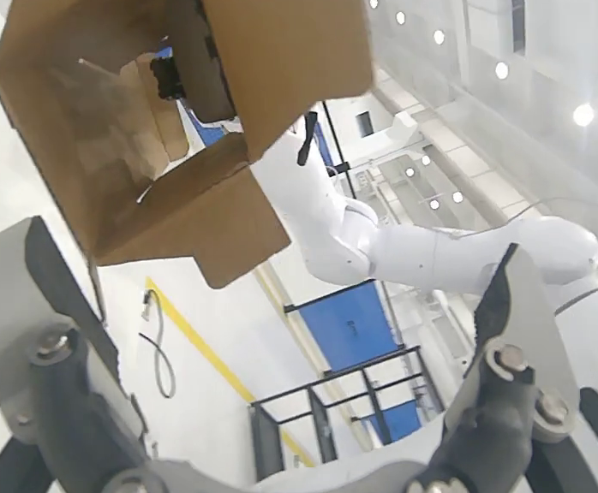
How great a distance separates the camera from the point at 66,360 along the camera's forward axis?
7.4 centimetres

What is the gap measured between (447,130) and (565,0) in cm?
253.0

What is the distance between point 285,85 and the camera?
118mm

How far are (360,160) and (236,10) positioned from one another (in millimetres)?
6407

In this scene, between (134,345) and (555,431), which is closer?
(555,431)

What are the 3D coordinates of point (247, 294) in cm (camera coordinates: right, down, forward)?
(-43.8, 40.0, 348.5)

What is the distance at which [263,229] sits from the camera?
159 millimetres

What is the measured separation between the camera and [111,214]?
17.5 cm

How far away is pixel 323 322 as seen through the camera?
4640 millimetres

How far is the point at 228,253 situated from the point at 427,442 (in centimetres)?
39.4

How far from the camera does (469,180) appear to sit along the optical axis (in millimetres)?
5770

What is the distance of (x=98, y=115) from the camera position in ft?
0.61

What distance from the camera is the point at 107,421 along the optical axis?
7.1 centimetres

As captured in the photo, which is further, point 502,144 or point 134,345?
point 502,144

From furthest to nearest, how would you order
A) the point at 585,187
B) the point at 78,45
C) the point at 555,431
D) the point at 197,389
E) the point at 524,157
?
the point at 524,157 → the point at 585,187 → the point at 197,389 → the point at 78,45 → the point at 555,431

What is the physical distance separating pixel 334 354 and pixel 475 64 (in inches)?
162.73

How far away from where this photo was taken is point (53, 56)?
0.481 feet

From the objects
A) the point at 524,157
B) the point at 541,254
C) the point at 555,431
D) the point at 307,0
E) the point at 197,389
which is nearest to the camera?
the point at 555,431

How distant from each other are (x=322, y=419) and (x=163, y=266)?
1.36 metres

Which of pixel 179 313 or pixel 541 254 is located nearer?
pixel 541 254

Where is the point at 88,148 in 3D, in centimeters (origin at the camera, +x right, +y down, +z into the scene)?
(-9.1, -4.2, 17.2)

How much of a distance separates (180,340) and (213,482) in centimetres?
208.7

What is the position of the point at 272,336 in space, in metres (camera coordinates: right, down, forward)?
(-0.243, 0.808, 3.718)
